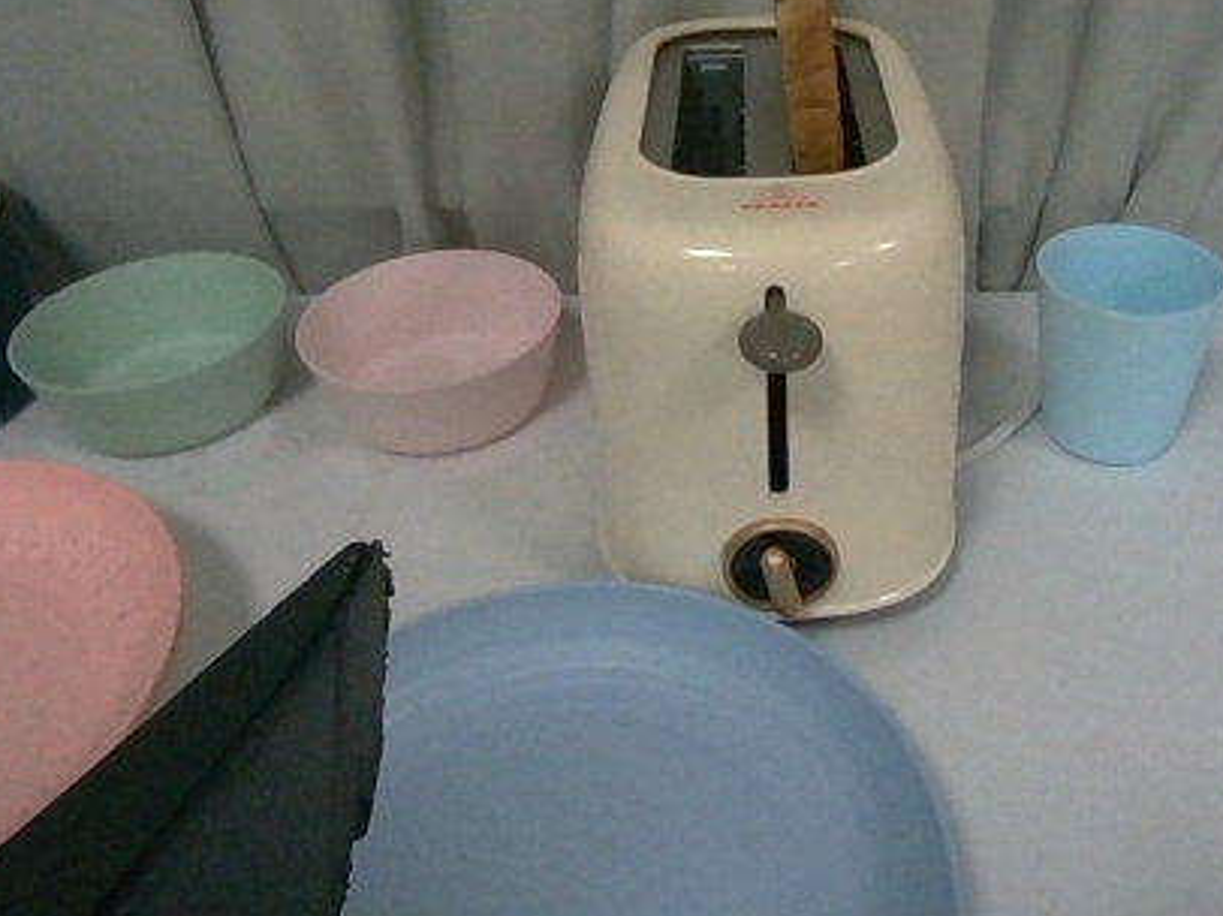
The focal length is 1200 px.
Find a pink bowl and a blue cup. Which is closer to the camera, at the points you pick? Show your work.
Pink bowl: at (426, 348), depth ≈ 58.2 cm
Blue cup: at (1125, 323), depth ≈ 46.1 cm
Comparison: 46.1 < 58.2
Answer: blue cup
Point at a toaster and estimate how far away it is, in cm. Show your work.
Pixel: (775, 311)
Opposite edges: (582, 317), (962, 317)
Size in pixels = 962 - 582 = 380 px
Physical size ≈ 12.1 cm
Distance = focal length * physical size / size in pixels = 1200 * 12.1 / 380 = 38.2 cm
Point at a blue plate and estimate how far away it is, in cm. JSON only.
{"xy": [643, 790], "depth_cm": 37.0}
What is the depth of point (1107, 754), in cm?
38.6
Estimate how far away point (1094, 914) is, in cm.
34.0
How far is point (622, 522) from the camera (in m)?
0.418
